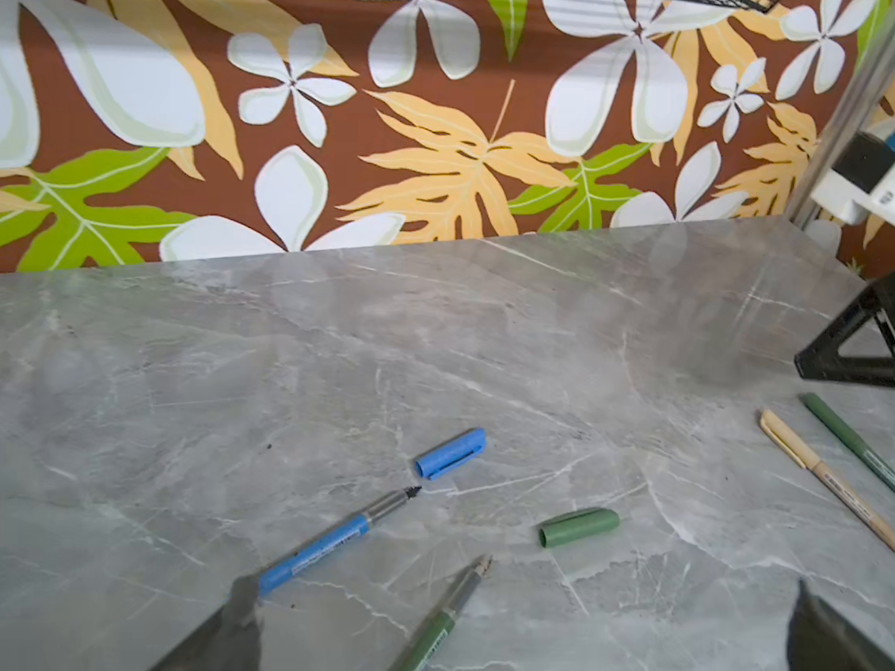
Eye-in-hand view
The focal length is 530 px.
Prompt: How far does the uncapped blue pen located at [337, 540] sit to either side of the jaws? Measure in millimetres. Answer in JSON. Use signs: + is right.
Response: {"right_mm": -114}

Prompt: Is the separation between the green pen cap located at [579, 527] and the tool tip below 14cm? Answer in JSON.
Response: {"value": false}

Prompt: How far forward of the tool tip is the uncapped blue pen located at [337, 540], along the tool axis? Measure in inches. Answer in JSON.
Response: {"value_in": 7.0}

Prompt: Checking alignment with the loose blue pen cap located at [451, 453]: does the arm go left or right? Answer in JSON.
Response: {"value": "left"}

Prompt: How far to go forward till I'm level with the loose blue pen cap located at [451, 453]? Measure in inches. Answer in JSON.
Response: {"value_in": 9.7}

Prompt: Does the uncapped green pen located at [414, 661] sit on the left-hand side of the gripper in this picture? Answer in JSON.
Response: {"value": true}

